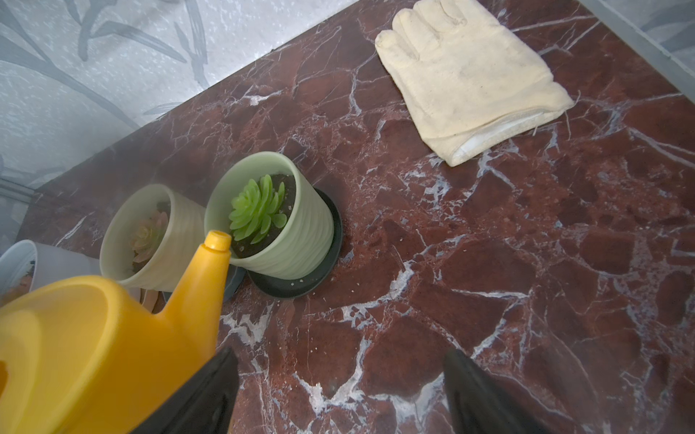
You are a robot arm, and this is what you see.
I need to know whether the yellow watering can at (95,359) is less than 200 mm from the hand's fingertips. -> Yes.
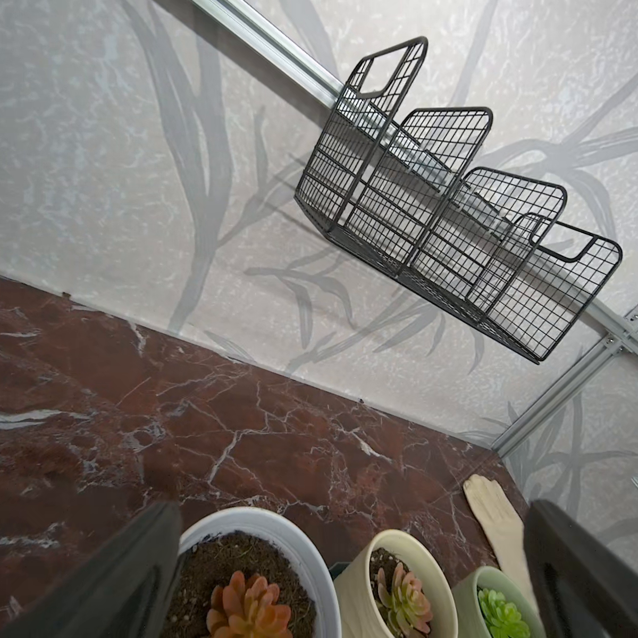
I need to know whether the orange succulent at (246,614) is less than 100 mm from the hand's fingertips. -> No.
